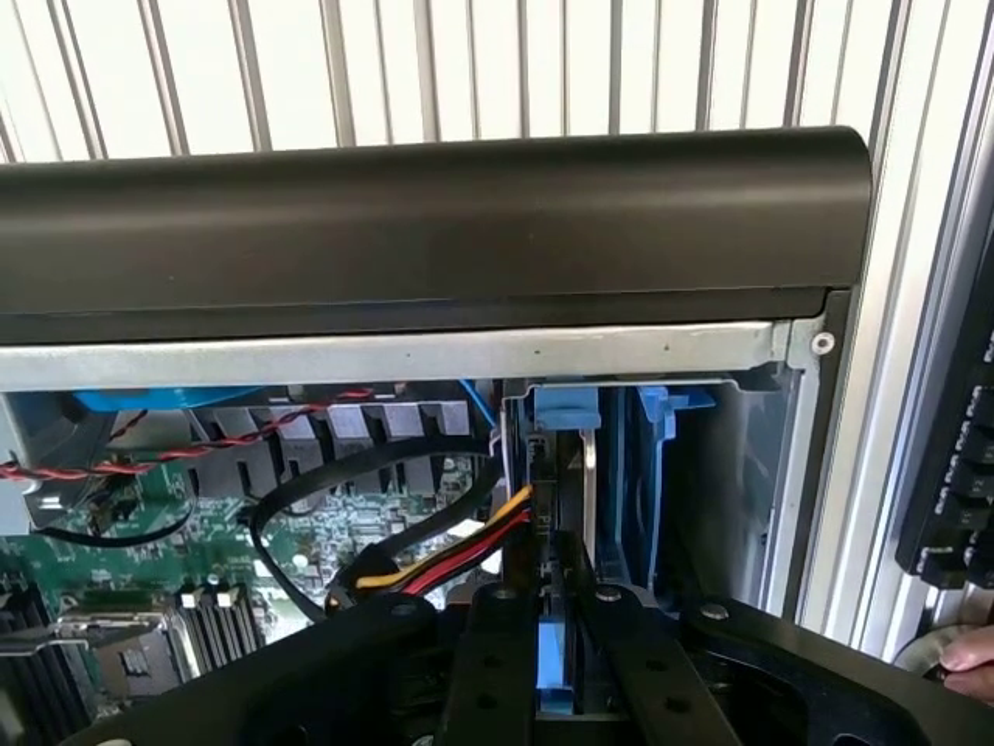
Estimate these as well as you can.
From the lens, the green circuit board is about 34.6 cm away.
